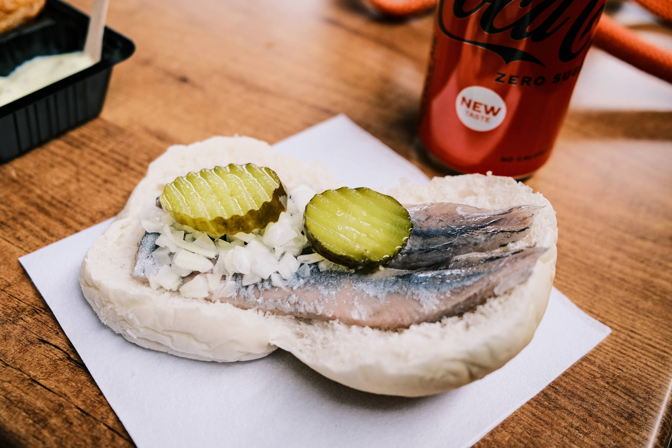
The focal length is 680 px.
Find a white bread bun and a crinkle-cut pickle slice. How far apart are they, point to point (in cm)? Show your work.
White bread bun: pixel (314, 338), depth: about 22.1 cm
Crinkle-cut pickle slice: pixel (226, 199), depth: about 22.3 cm
Gap across the image: about 5.4 cm
Depth gap = 22.3 - 22.1 = 0.2 cm
Total distance = sqrt(gap across the image^2 + depth gap^2) = sqrt(5.4^2 + 0.2^2) = 5.4 cm
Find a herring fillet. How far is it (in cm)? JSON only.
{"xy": [389, 290], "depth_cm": 21.8}
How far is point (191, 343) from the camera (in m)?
0.220
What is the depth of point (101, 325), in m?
0.233
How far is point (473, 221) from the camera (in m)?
0.231
